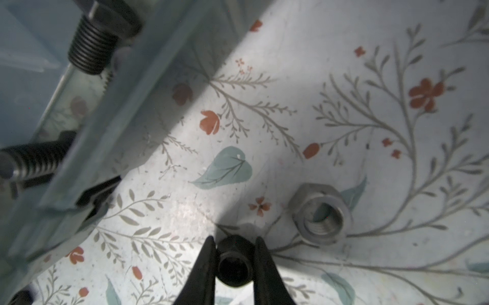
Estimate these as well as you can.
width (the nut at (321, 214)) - 2.3 cm
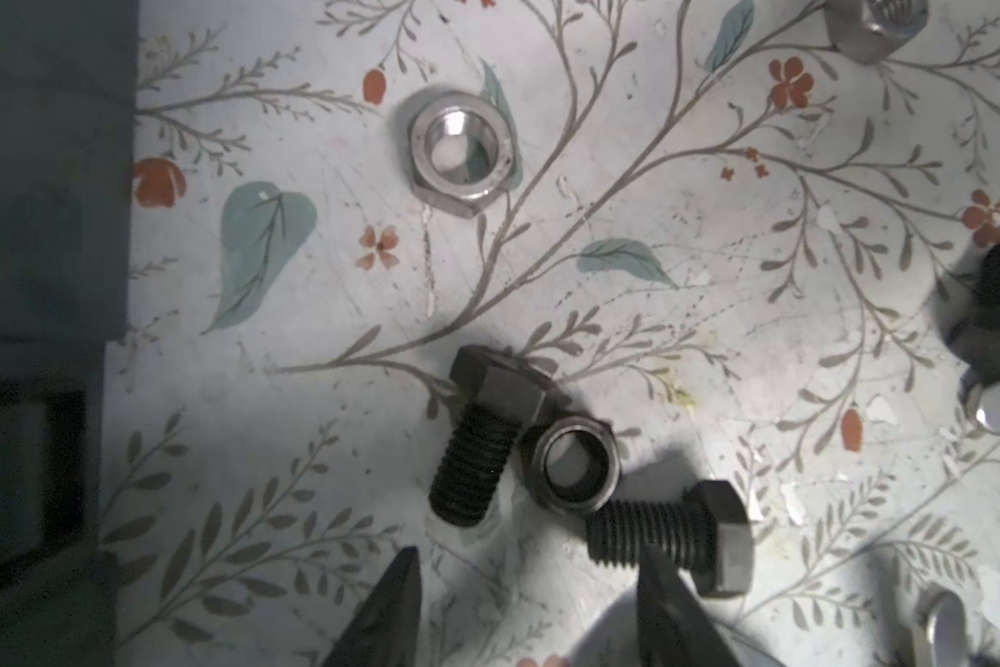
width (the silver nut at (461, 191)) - 2.4 cm
